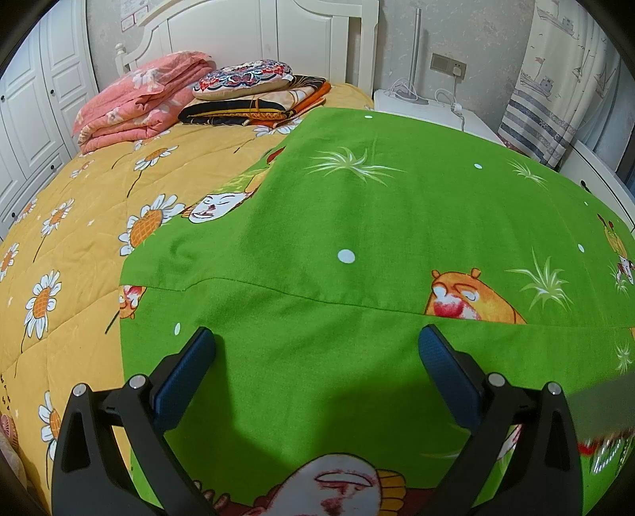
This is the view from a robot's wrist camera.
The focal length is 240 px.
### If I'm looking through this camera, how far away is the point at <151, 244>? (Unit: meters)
0.189 meters

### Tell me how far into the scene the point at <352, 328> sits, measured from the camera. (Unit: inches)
4.5 inches

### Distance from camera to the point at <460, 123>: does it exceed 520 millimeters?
Yes

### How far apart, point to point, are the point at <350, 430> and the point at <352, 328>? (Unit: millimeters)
49 millimeters

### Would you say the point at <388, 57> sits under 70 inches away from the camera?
Yes

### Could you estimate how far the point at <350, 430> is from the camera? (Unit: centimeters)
8.6 centimeters

